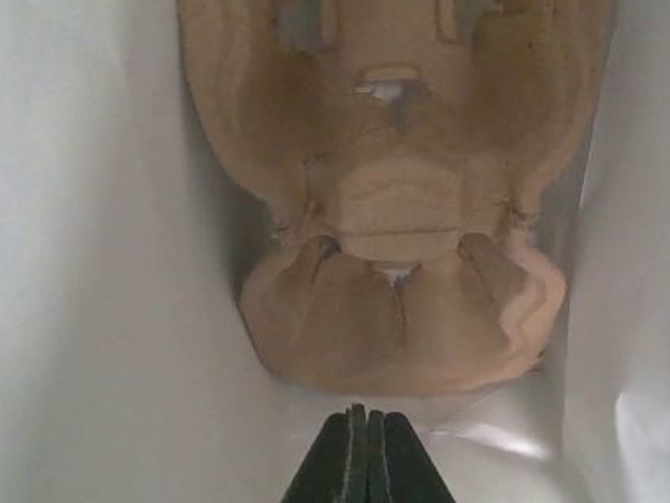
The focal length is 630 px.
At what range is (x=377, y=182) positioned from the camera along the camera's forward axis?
0.473 ft

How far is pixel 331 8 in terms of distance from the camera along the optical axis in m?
0.140

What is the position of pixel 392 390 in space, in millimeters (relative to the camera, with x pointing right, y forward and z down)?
(18, 197, 43)

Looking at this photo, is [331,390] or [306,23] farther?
[331,390]

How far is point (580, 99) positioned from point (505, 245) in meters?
0.040

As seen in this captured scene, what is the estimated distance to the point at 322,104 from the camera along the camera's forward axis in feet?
0.488

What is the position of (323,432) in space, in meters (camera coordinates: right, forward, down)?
(-0.001, 0.086, 0.025)

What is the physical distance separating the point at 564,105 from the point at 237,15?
0.074m

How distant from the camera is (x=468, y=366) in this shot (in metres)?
0.193

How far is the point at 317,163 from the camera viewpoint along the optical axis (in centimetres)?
14.7

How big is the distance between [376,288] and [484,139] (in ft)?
0.212

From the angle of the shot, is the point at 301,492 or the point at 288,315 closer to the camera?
the point at 301,492

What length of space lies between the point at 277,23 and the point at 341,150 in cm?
3.2

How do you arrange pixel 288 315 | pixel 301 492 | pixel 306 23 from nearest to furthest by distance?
pixel 301 492, pixel 306 23, pixel 288 315

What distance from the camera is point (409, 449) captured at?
0.261 ft

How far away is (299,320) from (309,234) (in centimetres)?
4.1

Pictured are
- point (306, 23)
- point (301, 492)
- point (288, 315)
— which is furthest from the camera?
point (288, 315)

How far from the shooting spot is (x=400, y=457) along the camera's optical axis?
7.8 cm

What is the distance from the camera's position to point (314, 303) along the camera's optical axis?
0.186 metres

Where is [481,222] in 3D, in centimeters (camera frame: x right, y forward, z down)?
(3.6, 15.3, -0.7)

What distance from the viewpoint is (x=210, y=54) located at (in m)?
0.131

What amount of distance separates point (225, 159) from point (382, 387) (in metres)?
0.094
